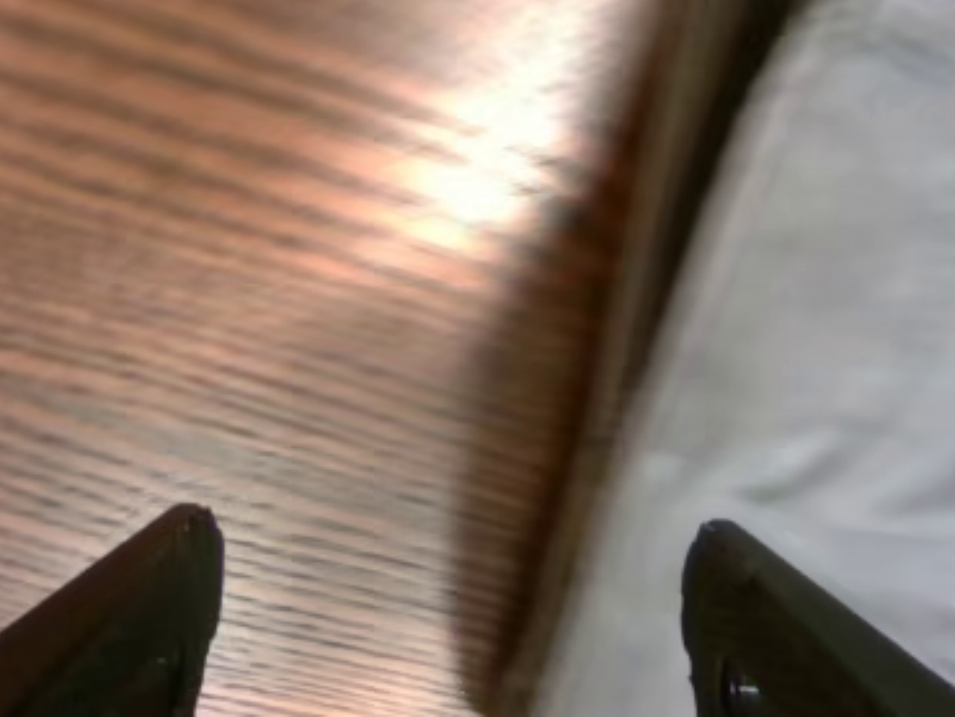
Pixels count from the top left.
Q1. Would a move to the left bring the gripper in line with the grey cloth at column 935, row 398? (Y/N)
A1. N

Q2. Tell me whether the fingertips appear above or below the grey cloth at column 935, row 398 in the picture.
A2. In the picture, the fingertips are below the grey cloth at column 935, row 398.

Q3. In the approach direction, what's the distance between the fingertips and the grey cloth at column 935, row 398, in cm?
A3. Counting only the direction the gripper points, the grey cloth at column 935, row 398 is ahead of the jaw tips by 6.5 cm.

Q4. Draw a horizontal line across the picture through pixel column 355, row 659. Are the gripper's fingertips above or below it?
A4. The gripper's fingertips appear above pixel column 355, row 659 in the picture.

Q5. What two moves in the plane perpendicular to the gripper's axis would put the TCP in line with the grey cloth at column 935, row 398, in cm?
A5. The sideways and vertical offset from the gripper's axis to the grey cloth at column 935, row 398 is 9.4 cm to the right and 2.6 cm down.

